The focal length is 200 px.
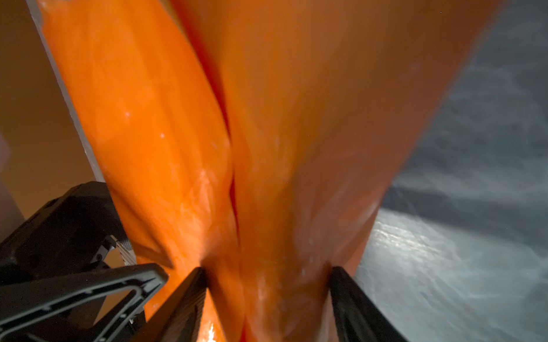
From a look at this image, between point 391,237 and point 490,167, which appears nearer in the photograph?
point 490,167

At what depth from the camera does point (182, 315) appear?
0.235ft

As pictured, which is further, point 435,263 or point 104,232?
point 104,232

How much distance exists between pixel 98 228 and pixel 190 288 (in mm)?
145

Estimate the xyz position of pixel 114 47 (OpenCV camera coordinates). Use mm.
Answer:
(-51, -37, 61)

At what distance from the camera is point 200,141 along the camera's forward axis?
61mm

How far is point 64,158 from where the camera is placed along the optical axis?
0.496 meters

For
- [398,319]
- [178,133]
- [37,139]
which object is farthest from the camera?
[37,139]

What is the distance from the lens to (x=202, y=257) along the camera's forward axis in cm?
8.2

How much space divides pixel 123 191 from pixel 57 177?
64.7 centimetres

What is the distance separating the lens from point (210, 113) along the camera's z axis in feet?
0.192

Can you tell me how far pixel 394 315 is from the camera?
0.129m

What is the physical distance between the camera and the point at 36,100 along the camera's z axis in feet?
1.450

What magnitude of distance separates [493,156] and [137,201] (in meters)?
0.146

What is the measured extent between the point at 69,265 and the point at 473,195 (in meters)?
0.245

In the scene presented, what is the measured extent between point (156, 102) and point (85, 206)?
154 millimetres

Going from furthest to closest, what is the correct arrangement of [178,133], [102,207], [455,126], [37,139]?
[37,139], [102,207], [455,126], [178,133]

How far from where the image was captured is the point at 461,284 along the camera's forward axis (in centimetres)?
10.1

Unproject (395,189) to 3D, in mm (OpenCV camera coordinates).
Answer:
(63, 9, 104)

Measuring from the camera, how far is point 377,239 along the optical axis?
0.388 feet

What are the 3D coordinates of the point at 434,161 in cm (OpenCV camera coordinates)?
(7.2, -0.4, 9.1)

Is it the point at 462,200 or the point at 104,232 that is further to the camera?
the point at 104,232
